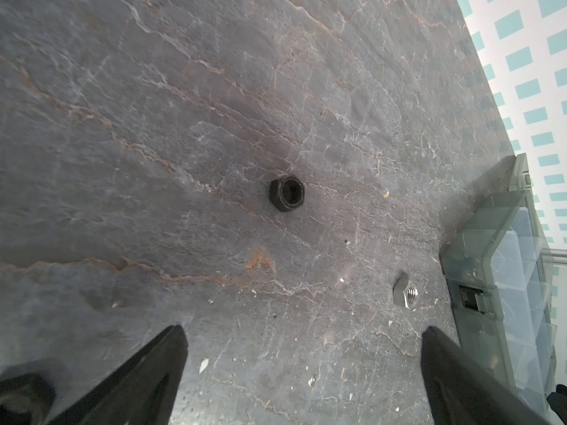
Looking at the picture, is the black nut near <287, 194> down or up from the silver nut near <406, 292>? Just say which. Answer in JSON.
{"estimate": "up"}
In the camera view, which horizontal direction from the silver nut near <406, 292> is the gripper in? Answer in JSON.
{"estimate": "left"}
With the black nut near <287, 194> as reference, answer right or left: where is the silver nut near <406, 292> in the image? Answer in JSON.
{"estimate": "right"}
